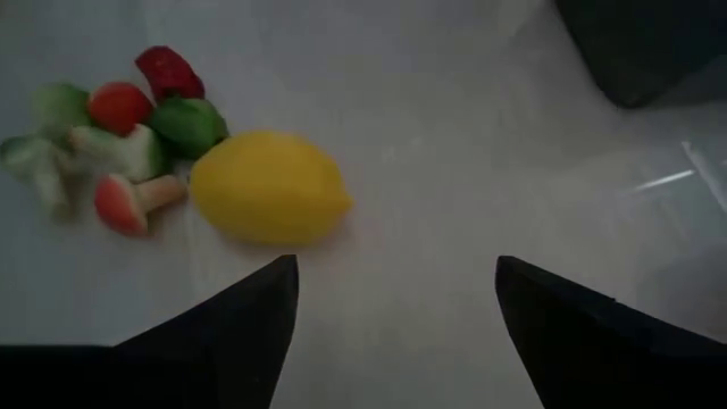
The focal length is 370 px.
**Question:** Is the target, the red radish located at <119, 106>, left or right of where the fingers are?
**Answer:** Should be left.

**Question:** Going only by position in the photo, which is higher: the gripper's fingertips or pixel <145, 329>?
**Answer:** In the photo, the gripper's fingertips appear higher than pixel <145, 329>.

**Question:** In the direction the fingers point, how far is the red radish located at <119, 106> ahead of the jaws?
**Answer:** It's 85 mm.

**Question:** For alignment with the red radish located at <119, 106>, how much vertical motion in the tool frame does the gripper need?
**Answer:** 39 mm up in the wrist view.

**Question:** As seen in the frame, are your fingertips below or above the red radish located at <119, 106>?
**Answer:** The fingertips appear below the red radish located at <119, 106> in the frame.

